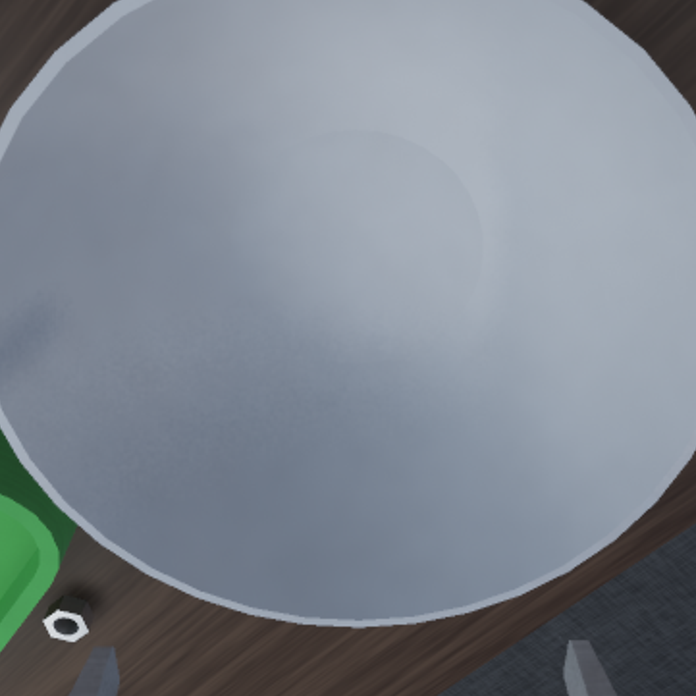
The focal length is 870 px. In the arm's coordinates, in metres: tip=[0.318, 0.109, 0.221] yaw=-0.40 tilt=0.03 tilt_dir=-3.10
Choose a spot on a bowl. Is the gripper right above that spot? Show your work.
Bowl: pixel (351, 280)
Where the gripper would land: (356, 244)
Error right in the picture ≈ -0.001 m
Error up in the picture ≈ -0.012 m
Picture right, in the arm's axes = (cos(yaw), sin(yaw)) = (cos(-0.40), sin(-0.40)) = (0.921, -0.389)
Picture up, in the arm's axes = (-sin(yaw), cos(yaw)) = (0.389, 0.921)
Move = error right × picture right + error up × picture up = -0.001 × (0.921, -0.389) + (-0.012) × (0.389, 0.921) = (-0.006, -0.011) m
New position = tip + move = (0.318, 0.109) + (-0.006, -0.011) = (0.312, 0.098) m
Length of the move = √((-0.006)² + (-0.011)²) = 0.013 m
Lined up (within 0.02 m)? 0.013 < 0.02, so yes
